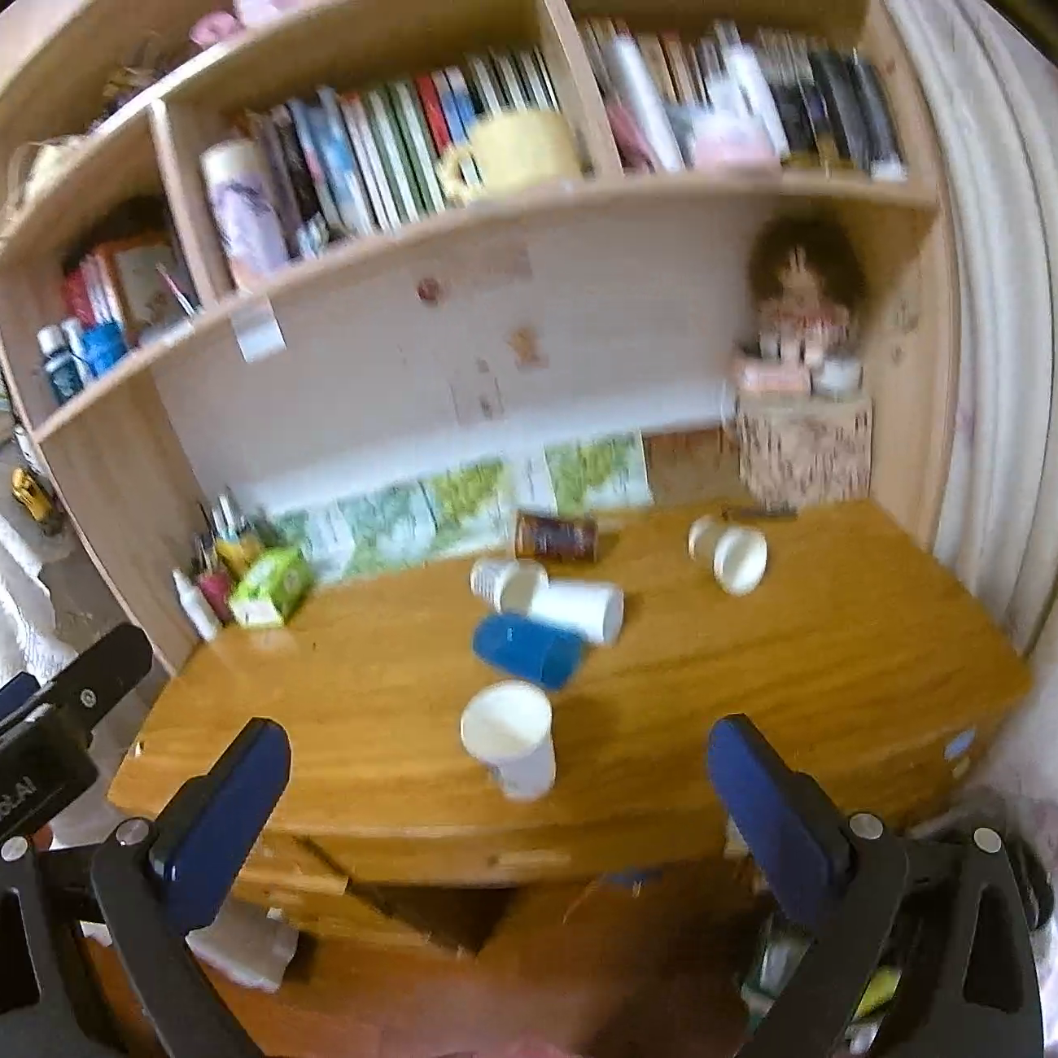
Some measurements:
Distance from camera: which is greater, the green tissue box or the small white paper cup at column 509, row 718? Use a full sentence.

Of the green tissue box and the small white paper cup at column 509, row 718, the one sitting further away is the green tissue box.

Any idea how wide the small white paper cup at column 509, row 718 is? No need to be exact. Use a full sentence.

The breadth of the small white paper cup at column 509, row 718 is about 68mm.

